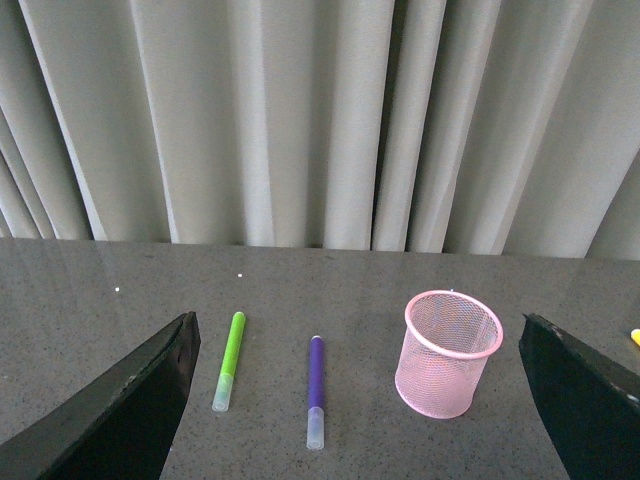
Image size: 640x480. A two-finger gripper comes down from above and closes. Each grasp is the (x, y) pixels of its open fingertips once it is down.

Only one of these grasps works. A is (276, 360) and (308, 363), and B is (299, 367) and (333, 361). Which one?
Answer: B

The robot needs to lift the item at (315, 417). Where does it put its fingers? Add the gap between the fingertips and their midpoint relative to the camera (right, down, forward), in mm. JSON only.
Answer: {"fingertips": [[298, 388], [333, 389]], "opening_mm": 37, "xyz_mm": [-4, 151, 421]}

